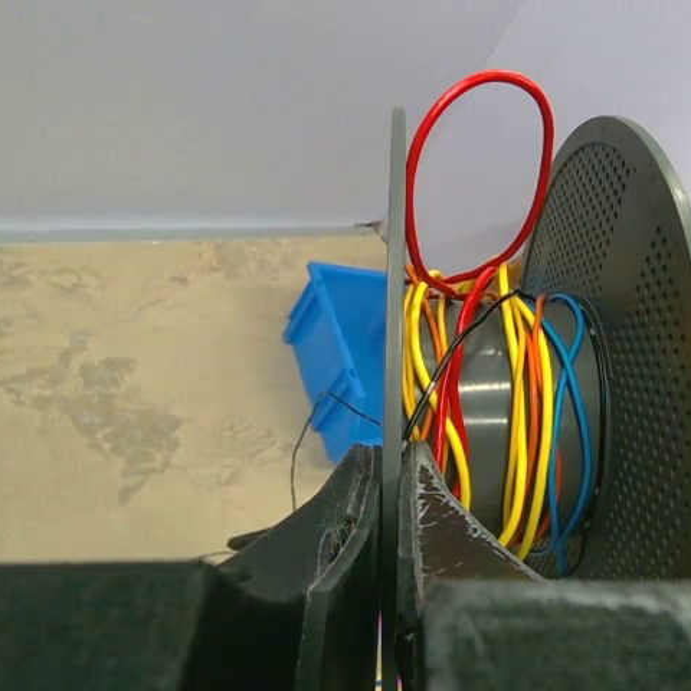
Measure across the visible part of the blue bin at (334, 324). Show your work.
Real size ~ 24.3 cm
Opposite edges: (330, 458), (337, 265)
Size in pixels = sqrt((337 - 330)**2 + (458 - 265)**2) = 193 px
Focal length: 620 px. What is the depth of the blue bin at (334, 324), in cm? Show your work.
Depth = focal length * real size / size in pixels = 620 * 24.3 / 193 = 78.1 cm
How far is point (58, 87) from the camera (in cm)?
62.2
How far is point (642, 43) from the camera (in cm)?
78.8
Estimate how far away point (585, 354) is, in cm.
17.5
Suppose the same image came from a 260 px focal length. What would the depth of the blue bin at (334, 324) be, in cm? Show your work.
Depth = focal length * real size / size in pixels = 260 * 24.3 / 193 = 32.7 cm
